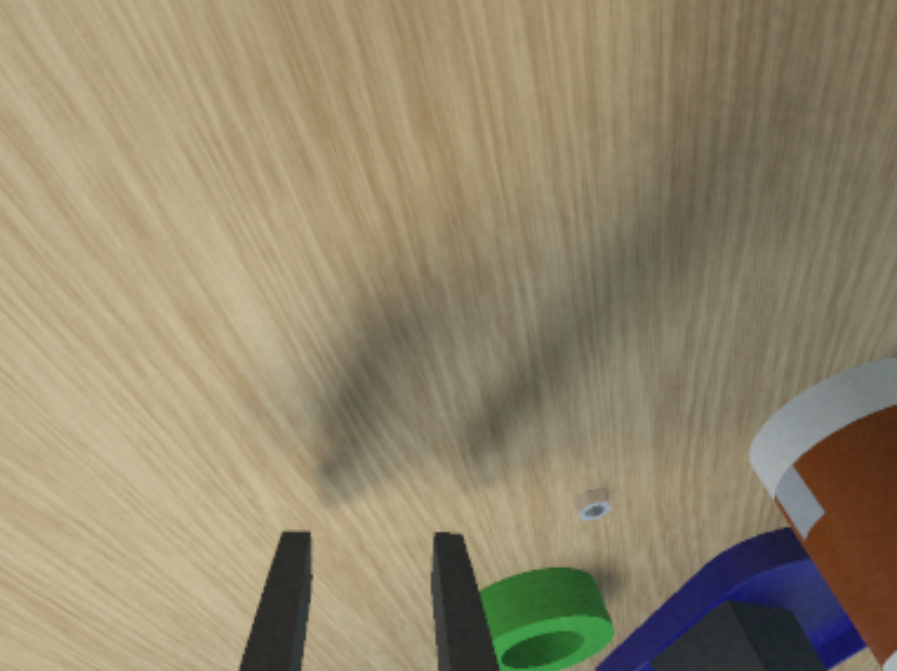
Question: To aim at the roll of tape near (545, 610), where should the TCP go, across and up or down?
Answer: 2.3in to the right, then 2.3in down

Question: Test item: indicate whether point (554, 568) is located left or right of the gripper.
Answer: right

Question: Would the hand remain short of the nut near (592, 505) following a 2.8in forward move along its axis?
Answer: no

Question: For this image, determine the depth of the roll of tape.
Answer: 9.4in

Question: Could you work out the full three-part move from my fingertips to point (622, 319)?
Answer: 2.3in to the right, then 2.3in up, then 0.6in forward

Question: In the eye-in-hand camera, how far vertically is point (554, 568) from the gripper's approach line?
Answer: 2.1in down

